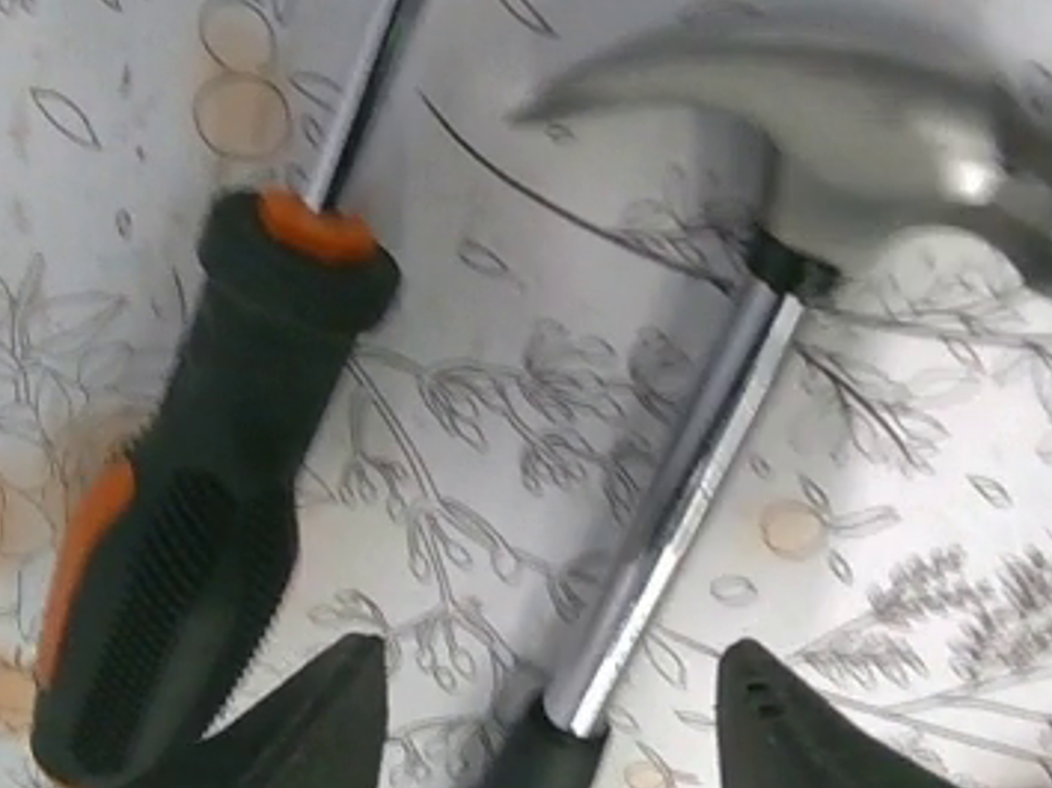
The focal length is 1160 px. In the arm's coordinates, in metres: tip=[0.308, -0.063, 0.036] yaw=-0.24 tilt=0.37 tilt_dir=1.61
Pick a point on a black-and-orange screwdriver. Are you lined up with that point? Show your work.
Black-and-orange screwdriver: pixel (182, 542)
Spot straight below the gripper: (568, 545)
Offset right in the image ≈ -0.047 m
Offset up in the image ≈ 0.013 m
Image right, in the arm's axes = (cos(yaw), sin(yaw)) = (cos(-0.24), sin(-0.24)) = (0.971, -0.238)
Image up, in the arm's axes = (-sin(yaw), cos(yaw)) = (0.238, 0.971)
Move = offset right · image right + offset up · image up = -0.047 · (0.971, -0.238) + 0.013 · (0.238, 0.971) = (-0.043, 0.024) m
New position = tip + move = (0.308, -0.063) + (-0.043, 0.024) = (0.265, -0.039) m
Length of the move = √((-0.043)² + 0.024²) = 0.049 m
Lined up (within 0.02 m)? 0.049 ≥ 0.02, so no
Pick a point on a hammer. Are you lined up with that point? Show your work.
Hammer: pixel (895, 135)
Spot straight below the gripper: (568, 545)
Offset right in the image ≈ 0.037 m
Offset up in the image ≈ 0.065 m
Image right, in the arm's axes = (cos(yaw), sin(yaw)) = (cos(-0.24), sin(-0.24)) = (0.971, -0.238)
Image up, in the arm's axes = (-sin(yaw), cos(yaw)) = (0.238, 0.971)
Move = offset right · image right + offset up · image up = 0.037 · (0.971, -0.238) + 0.065 · (0.238, 0.971) = (0.051, 0.054) m
New position = tip + move = (0.308, -0.063) + (0.051, 0.054) = (0.359, -0.009) m
Length of the move = √(0.051² + 0.054²) = 0.074 m
Lined up (within 0.02 m)? 0.074 ≥ 0.02, so no
